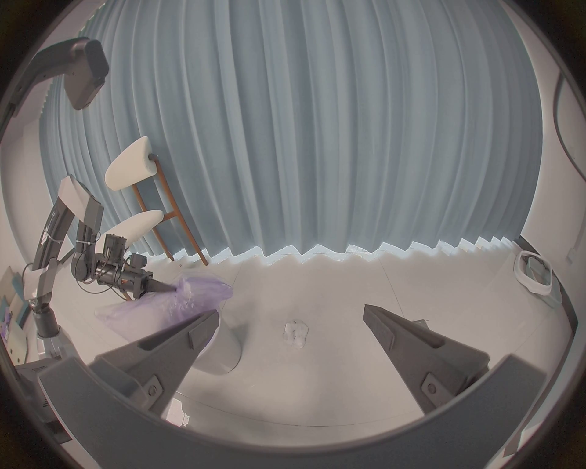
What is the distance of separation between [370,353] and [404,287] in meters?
0.37

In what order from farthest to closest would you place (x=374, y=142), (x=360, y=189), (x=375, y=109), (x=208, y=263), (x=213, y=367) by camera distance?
(x=208, y=263) > (x=360, y=189) > (x=374, y=142) > (x=375, y=109) > (x=213, y=367)

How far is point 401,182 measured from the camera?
65.6cm

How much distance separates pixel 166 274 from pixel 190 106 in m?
1.02

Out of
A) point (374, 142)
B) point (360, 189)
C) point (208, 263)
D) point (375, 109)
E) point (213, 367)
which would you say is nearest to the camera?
point (213, 367)

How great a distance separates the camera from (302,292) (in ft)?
2.36

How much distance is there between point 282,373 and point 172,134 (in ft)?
3.62

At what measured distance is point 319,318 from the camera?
1.948ft

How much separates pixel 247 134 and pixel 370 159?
1.744 feet

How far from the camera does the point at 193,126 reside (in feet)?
1.73

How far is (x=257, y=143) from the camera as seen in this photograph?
614 millimetres

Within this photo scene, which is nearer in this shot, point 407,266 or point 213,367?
point 213,367

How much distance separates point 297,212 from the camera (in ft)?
2.52

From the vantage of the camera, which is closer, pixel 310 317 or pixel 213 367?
pixel 213 367

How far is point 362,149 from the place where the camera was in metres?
0.59

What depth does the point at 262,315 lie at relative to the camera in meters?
0.63

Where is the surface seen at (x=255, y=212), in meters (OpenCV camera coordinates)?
(-0.177, -0.109, 0.754)

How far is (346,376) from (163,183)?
1.11 metres

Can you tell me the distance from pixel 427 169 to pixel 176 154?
1.23m

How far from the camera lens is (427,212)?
711 mm

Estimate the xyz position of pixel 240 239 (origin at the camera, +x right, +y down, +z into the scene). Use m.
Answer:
(-0.304, 0.024, 0.915)

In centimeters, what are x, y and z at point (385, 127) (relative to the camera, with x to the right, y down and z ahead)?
(37.7, -43.6, 51.1)

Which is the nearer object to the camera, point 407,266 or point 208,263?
point 407,266
